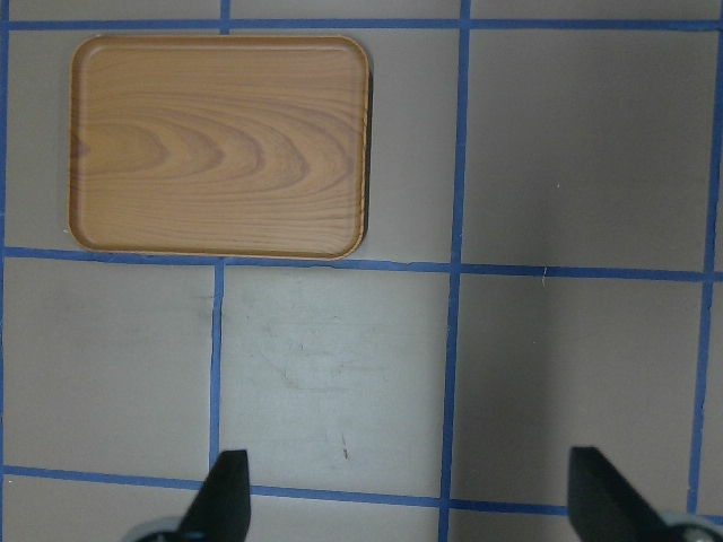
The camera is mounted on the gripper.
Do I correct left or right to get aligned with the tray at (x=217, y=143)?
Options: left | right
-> left
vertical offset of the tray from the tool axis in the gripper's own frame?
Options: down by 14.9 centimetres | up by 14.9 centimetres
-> up by 14.9 centimetres
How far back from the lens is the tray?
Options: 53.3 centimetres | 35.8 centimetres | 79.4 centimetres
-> 53.3 centimetres
